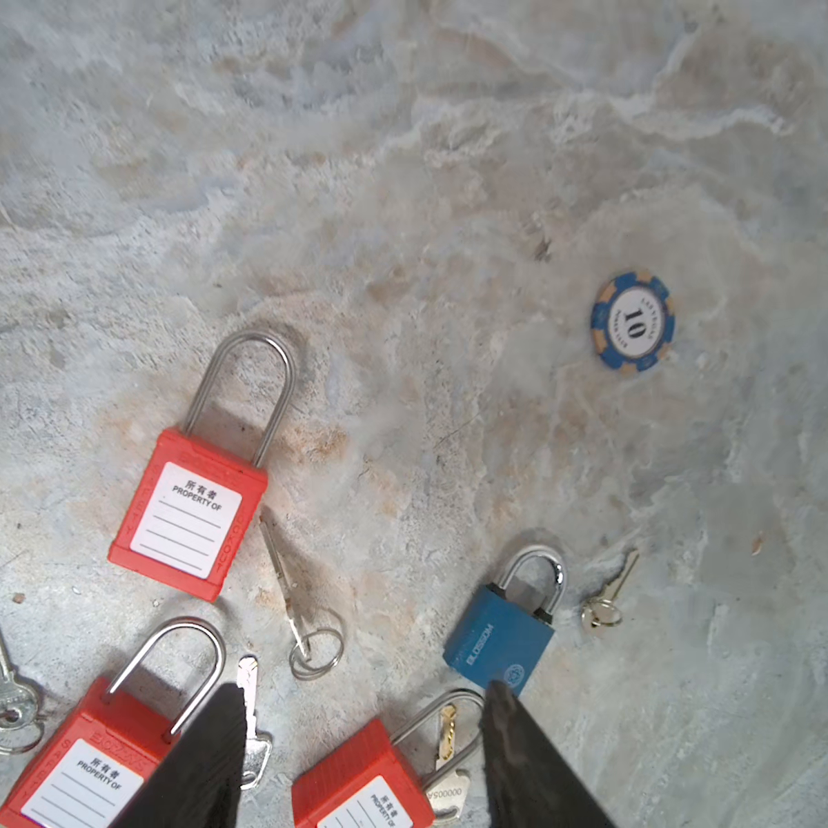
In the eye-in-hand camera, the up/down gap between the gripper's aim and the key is 11.6 cm down.
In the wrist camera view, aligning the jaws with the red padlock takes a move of 0.5 cm to the right and 10.5 cm down.
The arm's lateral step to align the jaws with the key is 4.6 cm to the right.
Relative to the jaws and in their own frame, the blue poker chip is 12.5 cm to the right, 4.1 cm up and 13.9 cm forward.
